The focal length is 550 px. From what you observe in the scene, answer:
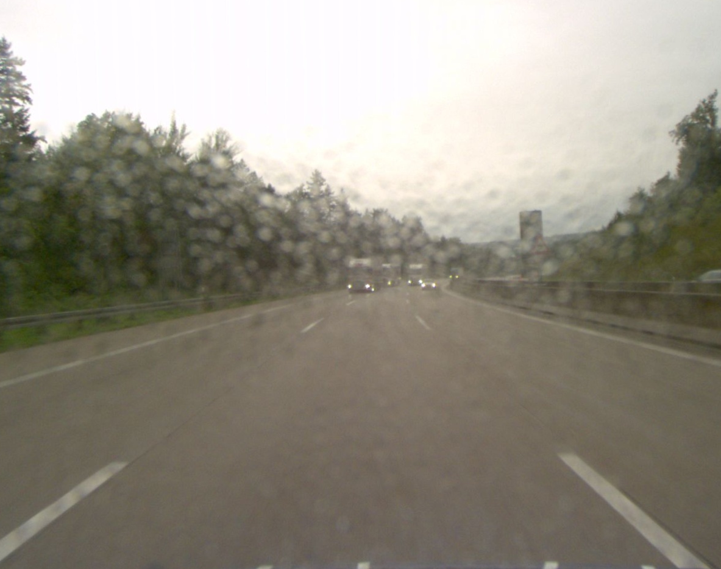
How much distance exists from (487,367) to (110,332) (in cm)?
1409

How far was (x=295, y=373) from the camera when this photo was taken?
998 cm

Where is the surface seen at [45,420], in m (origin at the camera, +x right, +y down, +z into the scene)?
(-4.01, 1.72, 7.08)

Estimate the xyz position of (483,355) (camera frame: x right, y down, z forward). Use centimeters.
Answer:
(258, 149, 1161)

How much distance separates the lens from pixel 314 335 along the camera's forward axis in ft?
53.5

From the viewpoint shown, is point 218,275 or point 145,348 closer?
point 145,348

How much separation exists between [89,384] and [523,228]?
2491 cm

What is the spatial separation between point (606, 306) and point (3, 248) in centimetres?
2590

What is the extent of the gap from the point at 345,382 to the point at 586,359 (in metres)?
5.01

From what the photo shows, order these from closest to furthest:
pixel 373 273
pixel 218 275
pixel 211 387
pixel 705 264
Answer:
pixel 211 387 < pixel 218 275 < pixel 705 264 < pixel 373 273

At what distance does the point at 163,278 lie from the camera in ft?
113

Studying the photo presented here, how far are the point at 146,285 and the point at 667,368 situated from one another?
28.7 m

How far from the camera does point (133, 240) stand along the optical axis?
31020mm

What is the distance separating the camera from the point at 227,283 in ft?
169

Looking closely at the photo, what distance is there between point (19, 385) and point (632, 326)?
13795mm

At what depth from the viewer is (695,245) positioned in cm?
6311

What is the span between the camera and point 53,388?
9.18 m

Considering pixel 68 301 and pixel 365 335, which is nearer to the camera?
pixel 365 335

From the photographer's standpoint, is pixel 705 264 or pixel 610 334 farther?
pixel 705 264

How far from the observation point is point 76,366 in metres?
11.6

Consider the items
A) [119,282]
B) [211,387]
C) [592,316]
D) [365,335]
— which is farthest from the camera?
[119,282]

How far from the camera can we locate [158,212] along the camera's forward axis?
4036cm

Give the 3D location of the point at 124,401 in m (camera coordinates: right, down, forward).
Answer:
(-3.41, 1.70, 8.04)
